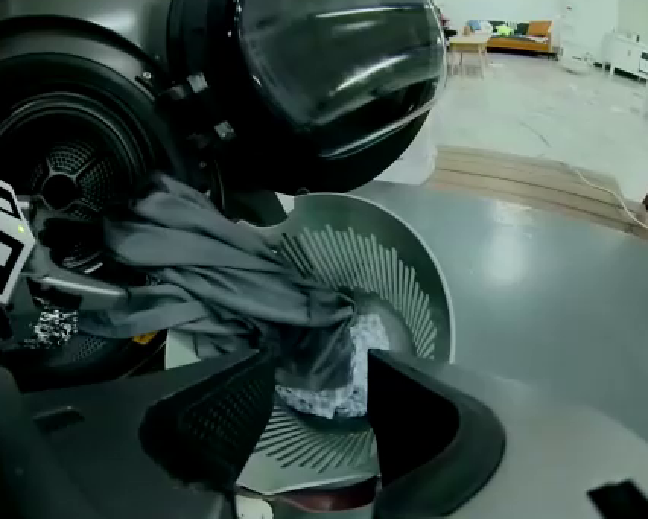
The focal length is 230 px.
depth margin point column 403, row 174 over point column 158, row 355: 18.5 inches
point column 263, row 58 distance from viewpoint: 7.4 inches
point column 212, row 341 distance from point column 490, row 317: 19.9 inches
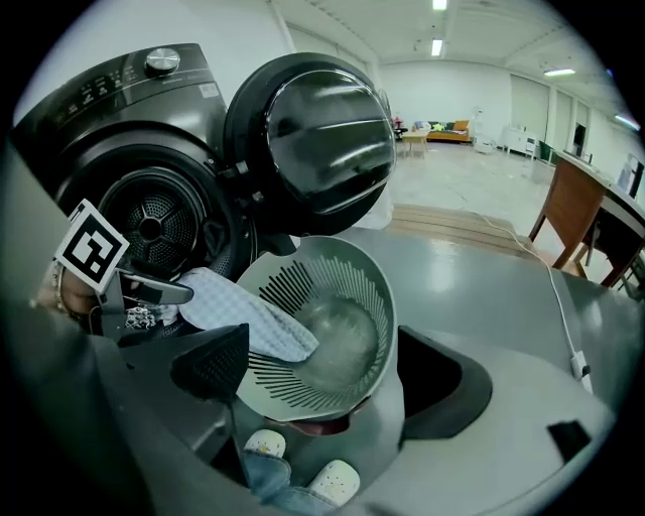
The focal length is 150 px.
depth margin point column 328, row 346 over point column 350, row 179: 4.7 inches
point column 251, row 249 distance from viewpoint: 14.3 inches
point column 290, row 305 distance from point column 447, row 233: 35.8 inches
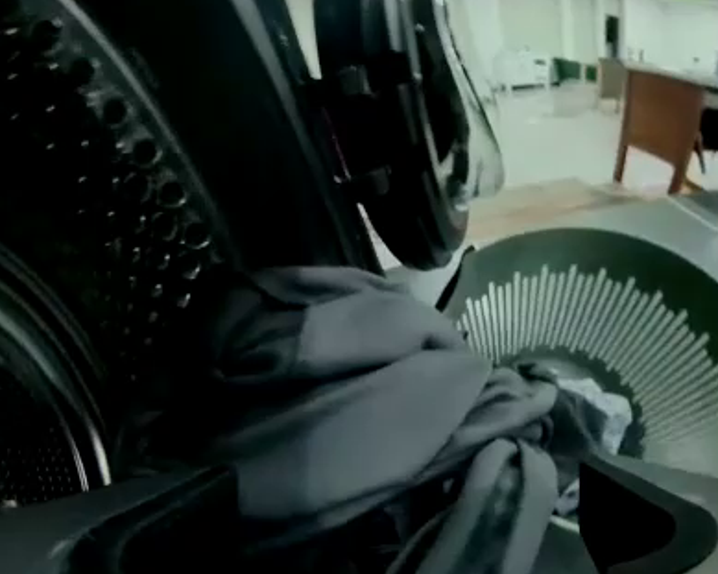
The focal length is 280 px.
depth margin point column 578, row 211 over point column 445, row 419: 29.9 inches
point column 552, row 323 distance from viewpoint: 14.9 inches
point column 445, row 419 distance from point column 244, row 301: 4.8 inches
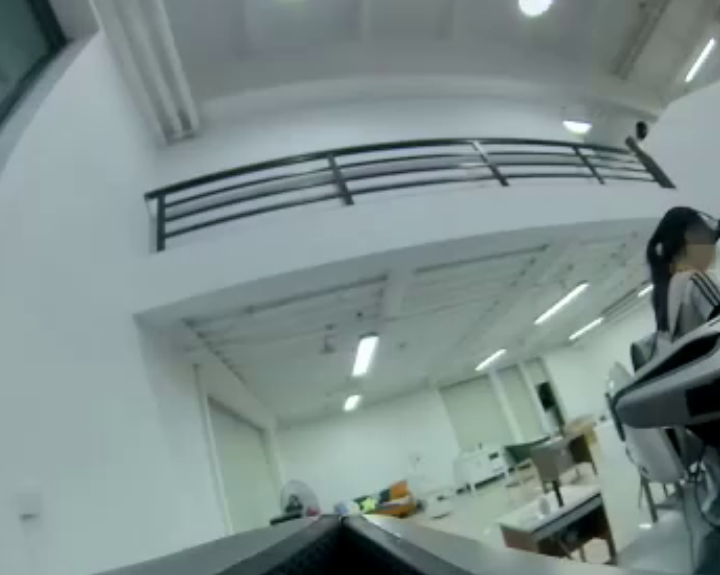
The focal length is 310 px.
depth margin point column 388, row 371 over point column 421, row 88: 59.5 inches
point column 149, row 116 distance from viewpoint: 115.4 inches
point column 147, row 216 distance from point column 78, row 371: 74.9 inches
